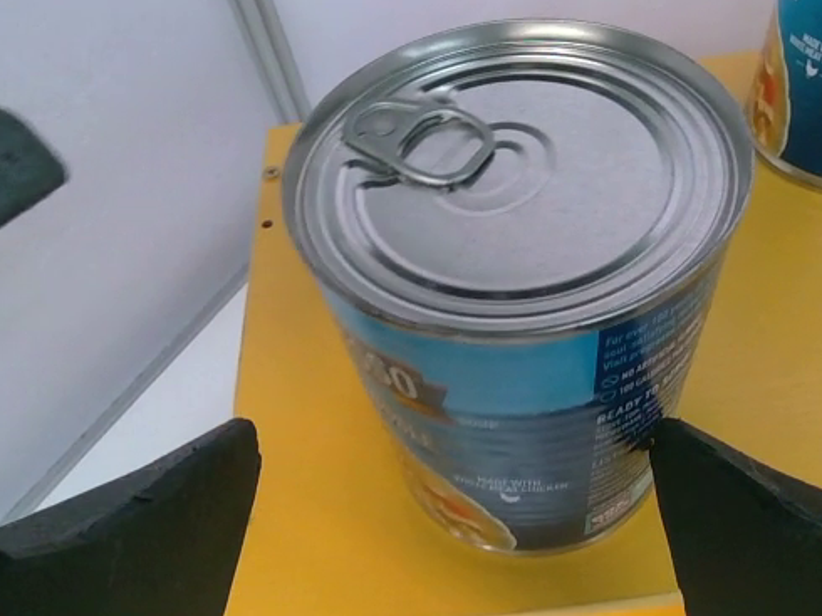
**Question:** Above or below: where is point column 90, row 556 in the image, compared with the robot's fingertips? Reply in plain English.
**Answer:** In the image, point column 90, row 556 is below the robot's fingertips.

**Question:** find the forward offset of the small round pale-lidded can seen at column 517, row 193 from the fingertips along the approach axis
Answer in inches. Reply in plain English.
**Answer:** The fingertips would come level with the small round pale-lidded can seen at column 517, row 193 after a forward move of 0.7 inches.

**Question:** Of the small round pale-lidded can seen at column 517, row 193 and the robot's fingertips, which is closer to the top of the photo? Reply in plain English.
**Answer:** The small round pale-lidded can seen at column 517, row 193 is closer to the top edge than the robot's fingertips.

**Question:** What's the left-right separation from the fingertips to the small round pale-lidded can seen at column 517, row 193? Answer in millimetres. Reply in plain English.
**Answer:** In the left-right direction, the small round pale-lidded can seen at column 517, row 193 is displaced from the claw by 12 millimetres right.

